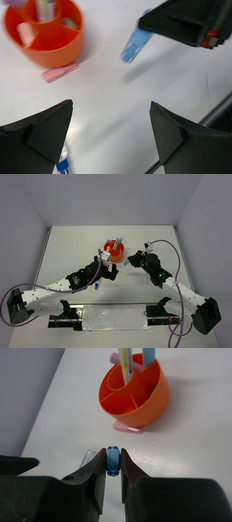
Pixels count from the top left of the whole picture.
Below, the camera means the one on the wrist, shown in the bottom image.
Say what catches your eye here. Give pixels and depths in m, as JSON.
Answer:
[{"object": "blue highlighter", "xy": [113, 460], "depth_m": 0.109}]

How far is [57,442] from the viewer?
528 mm

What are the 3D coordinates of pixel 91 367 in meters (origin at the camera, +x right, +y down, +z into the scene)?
(-0.108, -0.262, 0.557)

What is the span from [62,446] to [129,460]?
451mm

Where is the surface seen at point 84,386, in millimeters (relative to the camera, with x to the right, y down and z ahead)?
(-136, -183, 546)

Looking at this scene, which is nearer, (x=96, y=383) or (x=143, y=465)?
(x=143, y=465)

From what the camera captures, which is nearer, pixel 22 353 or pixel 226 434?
pixel 226 434

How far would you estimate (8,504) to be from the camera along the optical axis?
0.099ft

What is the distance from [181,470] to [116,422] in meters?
0.20

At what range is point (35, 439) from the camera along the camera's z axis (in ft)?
2.04

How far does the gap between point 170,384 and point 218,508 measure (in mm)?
361

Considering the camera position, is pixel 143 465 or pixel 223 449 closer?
pixel 223 449

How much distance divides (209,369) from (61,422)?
496mm

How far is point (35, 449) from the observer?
23.59 inches

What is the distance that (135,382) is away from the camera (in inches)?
10.70

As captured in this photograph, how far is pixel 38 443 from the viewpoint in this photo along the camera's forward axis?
1.972ft

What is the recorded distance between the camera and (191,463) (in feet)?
0.89

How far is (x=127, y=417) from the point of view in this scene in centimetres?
28.4
